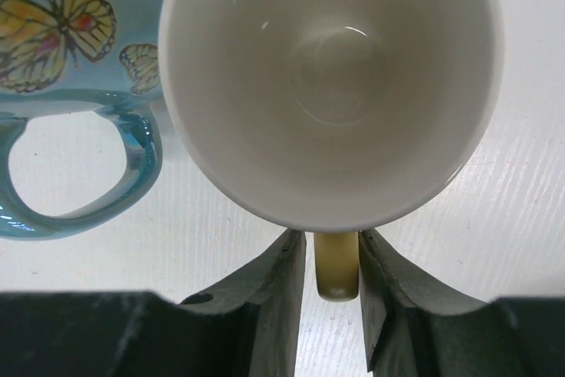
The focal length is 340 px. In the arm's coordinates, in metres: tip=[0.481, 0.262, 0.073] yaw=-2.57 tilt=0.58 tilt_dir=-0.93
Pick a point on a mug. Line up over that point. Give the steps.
Mug: pixel (331, 94)
Where the gripper would land: (325, 229)
Offset right in the image ≈ 0.002 m
Offset up in the image ≈ 0.056 m
Image right, in the arm's axes = (cos(yaw), sin(yaw)) = (cos(-2.57), sin(-2.57)) = (-0.841, -0.541)
Image up, in the arm's axes = (-sin(yaw), cos(yaw)) = (0.541, -0.841)
Move = offset right × image right + offset up × image up = 0.002 × (-0.841, -0.541) + 0.056 × (0.541, -0.841) = (0.029, -0.048) m
Goal = tip + move = (0.481, 0.262) + (0.029, -0.048) = (0.510, 0.214) m
Length of the move = √(0.029² + (-0.048)²) = 0.056 m
Lined up to begin with (within 0.02 m)? 0.056 ≥ 0.02, so no
